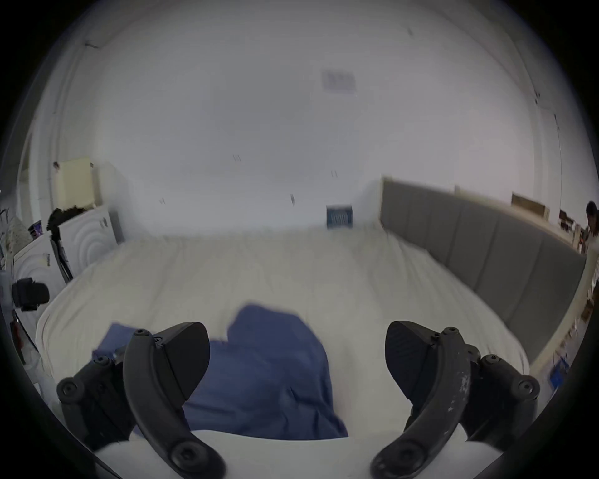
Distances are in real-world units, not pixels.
Next, the distance between the spot at (315,191) and the spot at (401,242). Round it.
About 62 cm.

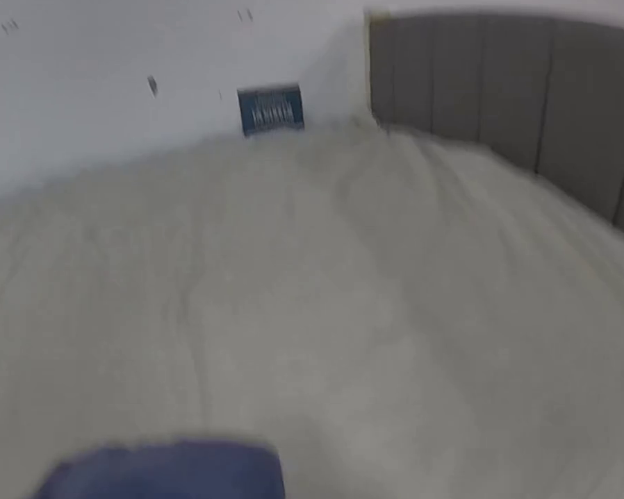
Next, the distance between the spot at (5,141) and the spot at (74,157). Round it.
About 21 cm.

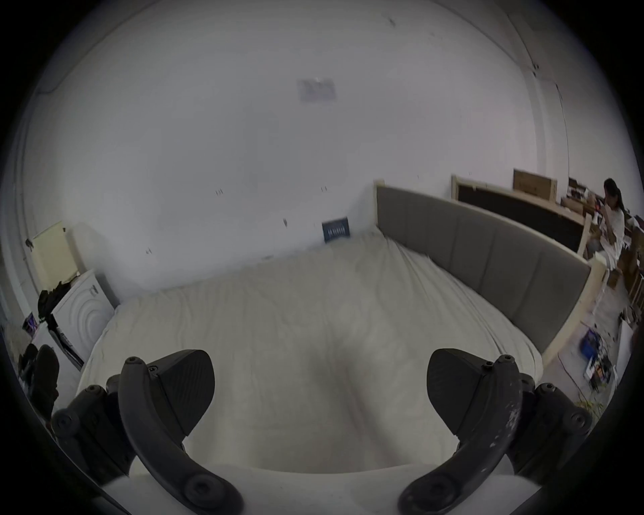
Next, the distance between the spot at (233,243) and the spot at (277,182). Round it.
About 46 cm.

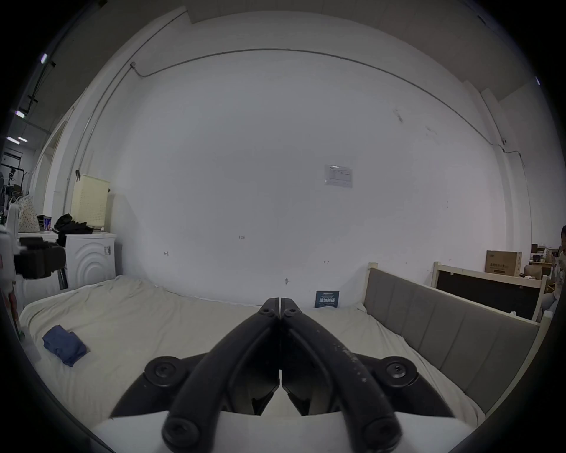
Next, the distance between the spot at (371,249) and the spot at (161,211). Round it.
About 172 cm.

